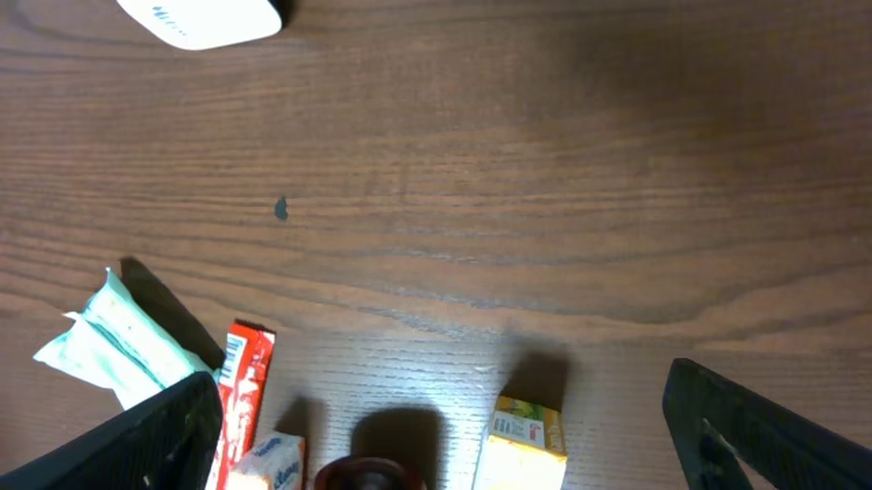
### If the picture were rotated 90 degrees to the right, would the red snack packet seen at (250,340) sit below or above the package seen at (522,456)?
above

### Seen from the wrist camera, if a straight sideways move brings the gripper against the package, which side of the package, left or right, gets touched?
left

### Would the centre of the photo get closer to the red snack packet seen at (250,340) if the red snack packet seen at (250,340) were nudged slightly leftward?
no

